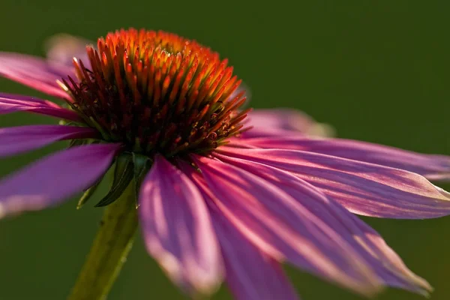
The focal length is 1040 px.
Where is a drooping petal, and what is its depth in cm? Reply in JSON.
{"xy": [342, 226], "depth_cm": 16.3}
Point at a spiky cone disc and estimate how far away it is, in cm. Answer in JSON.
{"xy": [157, 93], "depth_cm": 18.2}
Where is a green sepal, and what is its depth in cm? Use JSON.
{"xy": [119, 179], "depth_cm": 17.0}
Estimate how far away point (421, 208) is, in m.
0.18
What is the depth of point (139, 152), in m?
0.18
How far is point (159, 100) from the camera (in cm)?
18.4
